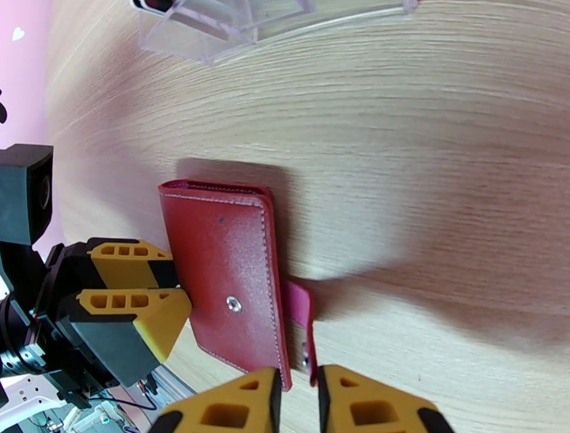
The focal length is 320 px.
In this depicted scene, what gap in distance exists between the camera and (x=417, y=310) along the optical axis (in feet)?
0.334

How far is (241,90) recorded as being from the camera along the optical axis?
0.124 metres

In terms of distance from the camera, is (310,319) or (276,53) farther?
(310,319)

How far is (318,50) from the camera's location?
3.84 inches

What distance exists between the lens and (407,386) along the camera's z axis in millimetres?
113

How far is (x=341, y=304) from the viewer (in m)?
0.123

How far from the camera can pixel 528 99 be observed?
2.39 inches

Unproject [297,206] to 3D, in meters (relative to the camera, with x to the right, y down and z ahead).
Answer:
(0.005, -0.004, 0.124)

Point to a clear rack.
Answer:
(233,20)

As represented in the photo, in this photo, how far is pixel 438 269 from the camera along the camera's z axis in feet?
0.306

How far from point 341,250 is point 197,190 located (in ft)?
0.223

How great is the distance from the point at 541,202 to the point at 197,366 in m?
0.267

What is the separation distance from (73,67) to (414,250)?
39.2 cm

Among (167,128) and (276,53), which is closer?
(276,53)

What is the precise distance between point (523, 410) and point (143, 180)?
0.827 ft

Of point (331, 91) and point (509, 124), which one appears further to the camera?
point (331, 91)

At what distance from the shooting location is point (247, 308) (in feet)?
0.459

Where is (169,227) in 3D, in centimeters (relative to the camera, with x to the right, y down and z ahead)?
(-6.1, 0.6, 16.0)
